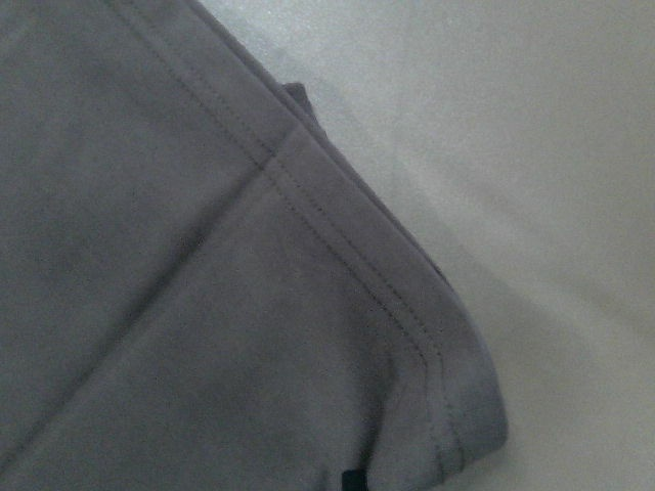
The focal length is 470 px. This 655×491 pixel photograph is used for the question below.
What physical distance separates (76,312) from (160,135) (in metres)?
0.070

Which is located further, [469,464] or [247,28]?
[247,28]

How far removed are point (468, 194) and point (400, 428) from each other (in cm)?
7.9

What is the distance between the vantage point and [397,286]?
0.154m

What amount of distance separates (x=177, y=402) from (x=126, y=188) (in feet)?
0.253

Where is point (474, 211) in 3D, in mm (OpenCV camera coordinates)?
(48, -11, 158)

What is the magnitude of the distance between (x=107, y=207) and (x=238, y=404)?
0.084m

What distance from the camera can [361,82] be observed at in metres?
0.165

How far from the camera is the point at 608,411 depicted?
14.8 cm

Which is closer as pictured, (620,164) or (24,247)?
(620,164)

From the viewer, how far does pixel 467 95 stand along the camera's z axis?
0.161 m

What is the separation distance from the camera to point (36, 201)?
0.174 m

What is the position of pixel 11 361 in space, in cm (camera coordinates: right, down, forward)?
(-11.5, 4.3, 17.1)

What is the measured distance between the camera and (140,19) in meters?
0.168

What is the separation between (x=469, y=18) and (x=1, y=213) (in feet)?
0.598

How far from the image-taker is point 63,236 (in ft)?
0.564

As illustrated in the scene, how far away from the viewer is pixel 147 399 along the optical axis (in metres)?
0.163

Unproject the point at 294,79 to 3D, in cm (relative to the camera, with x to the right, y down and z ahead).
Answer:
(-1.2, -5.8, 16.8)

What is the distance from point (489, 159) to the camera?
158 mm

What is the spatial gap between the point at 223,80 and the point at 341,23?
46 millimetres
